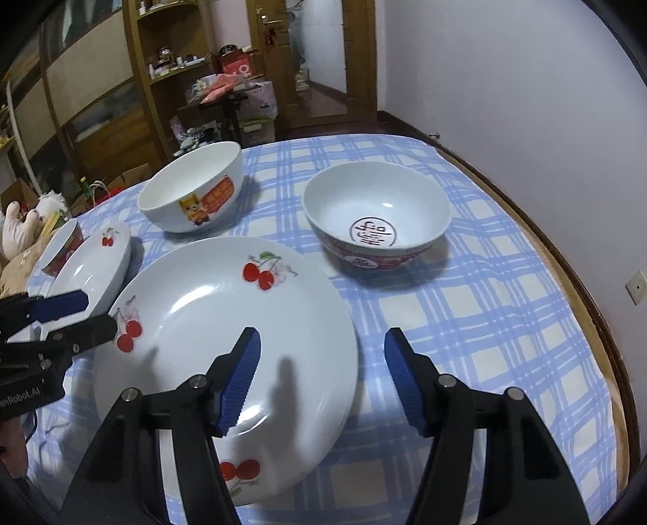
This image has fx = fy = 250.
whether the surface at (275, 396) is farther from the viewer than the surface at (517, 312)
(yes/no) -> no
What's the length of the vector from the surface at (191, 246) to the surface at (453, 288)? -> around 0.203m
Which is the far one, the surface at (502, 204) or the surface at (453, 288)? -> the surface at (502, 204)
